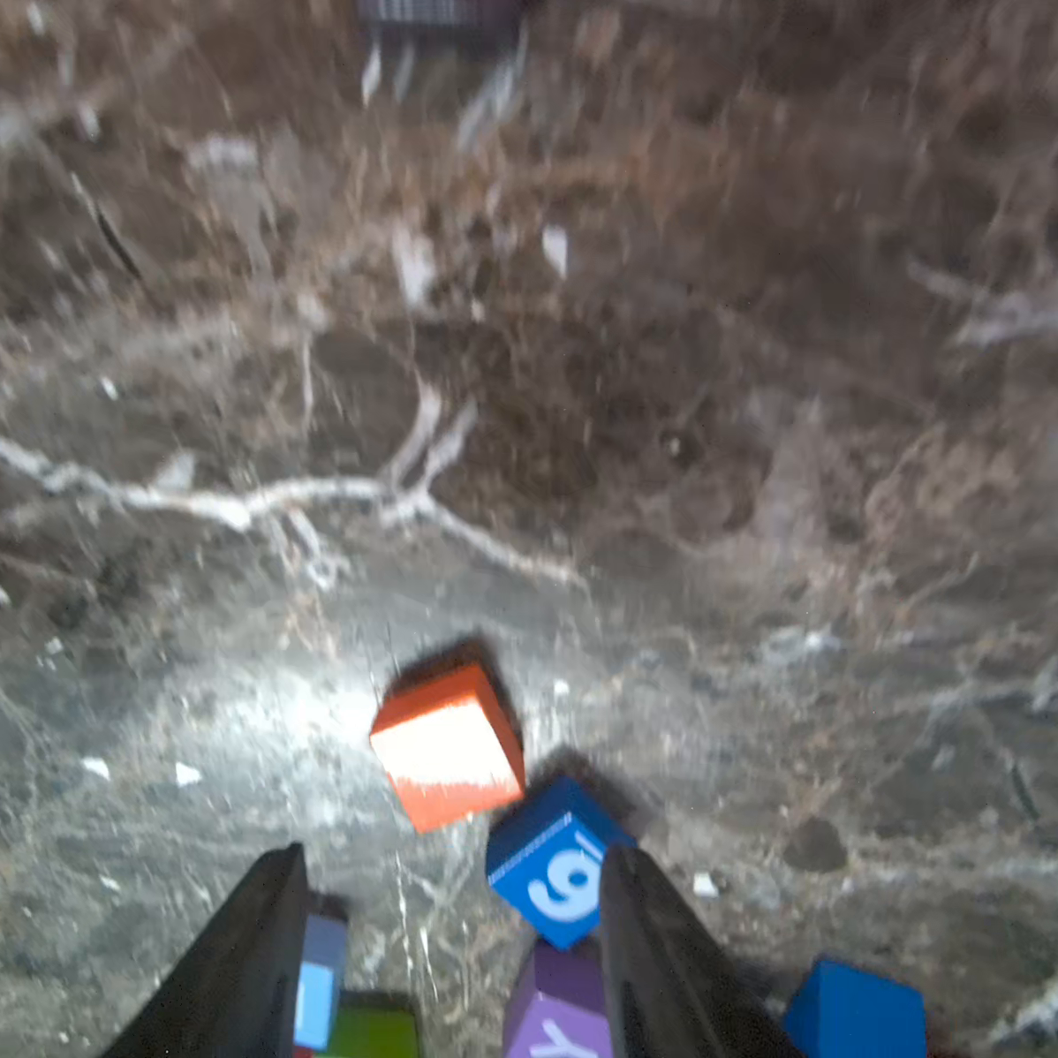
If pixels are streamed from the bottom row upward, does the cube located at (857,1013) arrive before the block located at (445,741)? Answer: yes
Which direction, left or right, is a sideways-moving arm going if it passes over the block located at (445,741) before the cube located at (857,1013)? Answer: right
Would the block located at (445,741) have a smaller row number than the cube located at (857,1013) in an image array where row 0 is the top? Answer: yes
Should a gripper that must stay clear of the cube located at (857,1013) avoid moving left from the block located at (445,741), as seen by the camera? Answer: no
